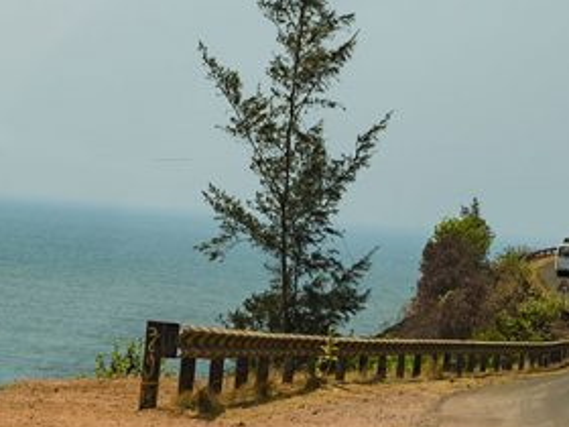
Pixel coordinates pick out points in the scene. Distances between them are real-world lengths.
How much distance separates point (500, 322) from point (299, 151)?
634 inches

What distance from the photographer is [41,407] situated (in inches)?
607

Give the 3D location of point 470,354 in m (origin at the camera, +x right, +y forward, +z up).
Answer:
(4.84, 29.36, -3.66)

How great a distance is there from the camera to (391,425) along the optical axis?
51.2ft

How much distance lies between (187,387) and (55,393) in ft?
6.95

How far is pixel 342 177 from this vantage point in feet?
110

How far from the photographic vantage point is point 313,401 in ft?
60.1

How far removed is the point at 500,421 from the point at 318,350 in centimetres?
462

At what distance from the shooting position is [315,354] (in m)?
20.7

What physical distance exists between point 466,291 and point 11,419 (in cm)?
3714

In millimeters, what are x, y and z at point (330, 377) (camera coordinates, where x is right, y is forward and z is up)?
(901, 21821, -3125)

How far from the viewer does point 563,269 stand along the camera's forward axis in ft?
241

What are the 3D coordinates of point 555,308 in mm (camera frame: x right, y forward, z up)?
(11617, 48128, -4042)

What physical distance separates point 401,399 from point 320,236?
48.3 ft

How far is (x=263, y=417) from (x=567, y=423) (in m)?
4.67

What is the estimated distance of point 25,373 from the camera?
44.3 m

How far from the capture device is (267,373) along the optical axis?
18.6 m

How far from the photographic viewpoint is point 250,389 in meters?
18.2
